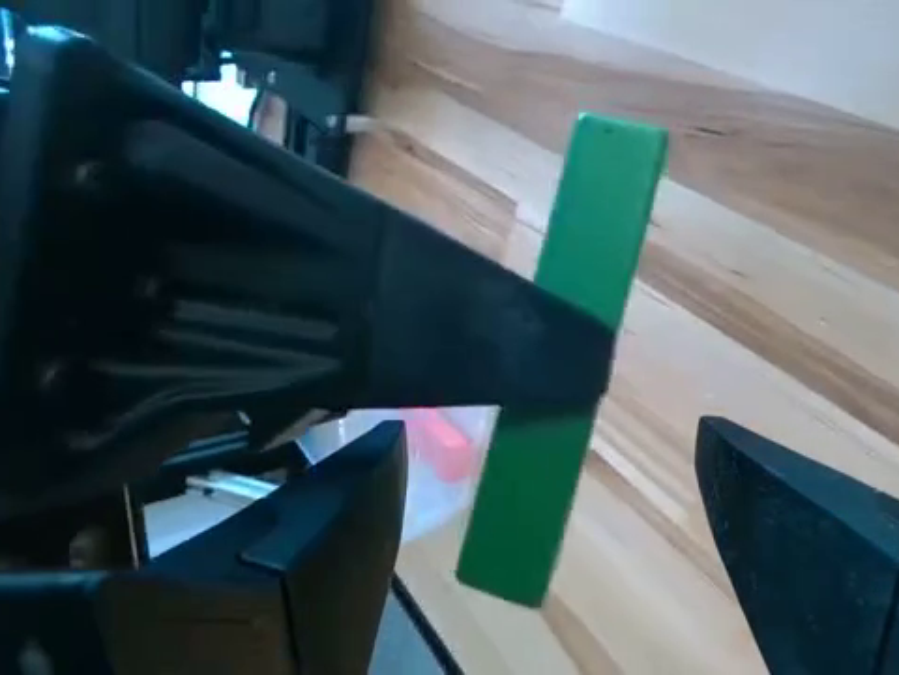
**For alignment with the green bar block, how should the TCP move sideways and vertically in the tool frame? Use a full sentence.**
Before approaching the green bar block, the arm must first move 0.9 cm to the right and 5.0 cm up.

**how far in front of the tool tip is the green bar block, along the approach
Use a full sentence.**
The approach-axis offset between the TCP and the green bar block is 0.7 cm.

